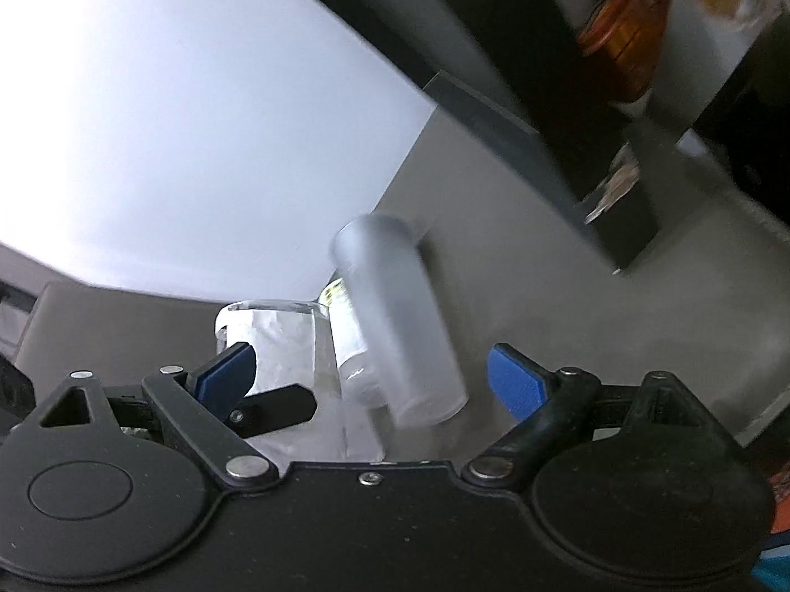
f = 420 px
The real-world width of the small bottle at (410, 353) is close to 66 mm.
